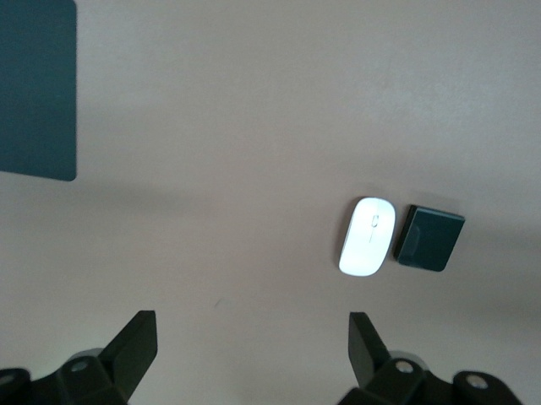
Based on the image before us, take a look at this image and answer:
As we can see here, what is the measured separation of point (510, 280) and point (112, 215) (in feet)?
1.867

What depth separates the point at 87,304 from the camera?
0.464m

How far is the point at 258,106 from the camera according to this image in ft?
1.285

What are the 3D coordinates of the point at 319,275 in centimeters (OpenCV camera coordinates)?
(6.6, 9.8, 46.3)

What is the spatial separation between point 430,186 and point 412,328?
0.223 metres

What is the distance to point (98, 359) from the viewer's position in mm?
112

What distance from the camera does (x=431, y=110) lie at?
401 mm

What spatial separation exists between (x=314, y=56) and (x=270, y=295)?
32.1 centimetres

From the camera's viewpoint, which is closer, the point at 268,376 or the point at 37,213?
the point at 37,213

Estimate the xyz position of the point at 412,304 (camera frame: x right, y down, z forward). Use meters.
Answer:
(0.206, 0.146, 0.483)

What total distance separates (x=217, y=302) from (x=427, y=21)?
0.445m

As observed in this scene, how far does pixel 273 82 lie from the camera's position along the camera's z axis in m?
0.384

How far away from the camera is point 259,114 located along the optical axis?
1.294 ft

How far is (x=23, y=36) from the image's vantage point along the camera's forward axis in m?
0.359

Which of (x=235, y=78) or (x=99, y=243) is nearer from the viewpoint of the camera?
(x=235, y=78)

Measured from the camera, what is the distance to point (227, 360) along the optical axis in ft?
1.649

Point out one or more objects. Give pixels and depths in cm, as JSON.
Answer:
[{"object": "mouse", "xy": [367, 237], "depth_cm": 42.2}, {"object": "phone", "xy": [431, 239], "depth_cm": 43.7}]

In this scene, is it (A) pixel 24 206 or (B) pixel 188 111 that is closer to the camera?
(B) pixel 188 111
